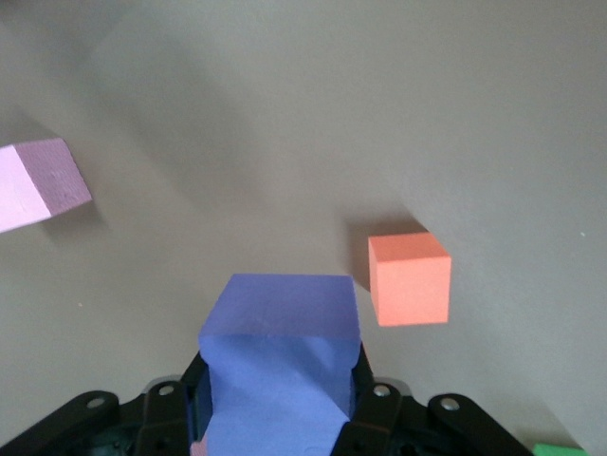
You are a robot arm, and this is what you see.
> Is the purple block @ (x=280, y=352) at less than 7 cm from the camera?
no
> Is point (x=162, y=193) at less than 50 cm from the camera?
yes
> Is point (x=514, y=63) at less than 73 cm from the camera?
yes
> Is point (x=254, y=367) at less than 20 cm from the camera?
yes
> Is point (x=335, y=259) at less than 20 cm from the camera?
no
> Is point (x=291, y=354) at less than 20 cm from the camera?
yes
